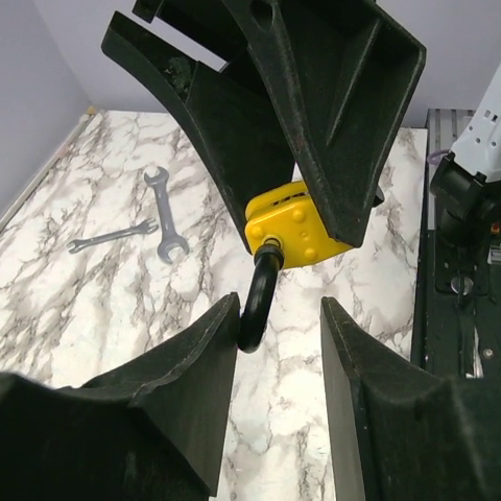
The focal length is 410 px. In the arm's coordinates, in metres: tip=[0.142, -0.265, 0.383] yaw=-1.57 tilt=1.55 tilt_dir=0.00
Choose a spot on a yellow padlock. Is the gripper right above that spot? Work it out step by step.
Yellow padlock: pixel (284, 214)
Spot straight below the gripper: (279, 307)
Offset right in the picture ≈ 0.003 m
Offset up in the picture ≈ 0.030 m
Picture right, in the arm's axes = (cos(yaw), sin(yaw)) = (cos(-1.57), sin(-1.57)) = (0.001, -1.000)
Picture up, in the arm's axes = (-sin(yaw), cos(yaw)) = (1.000, 0.001)
Move = offset right × picture right + offset up × picture up = 0.003 × (0.001, -1.000) + 0.030 × (1.000, 0.001) = (0.030, -0.003) m
New position = tip + move = (0.142, -0.265) + (0.030, -0.003) = (0.172, -0.268) m
Length of the move = √(0.030² + (-0.003)²) = 0.030 m
Lined up (within 0.02 m)? 0.030 ≥ 0.02, so no
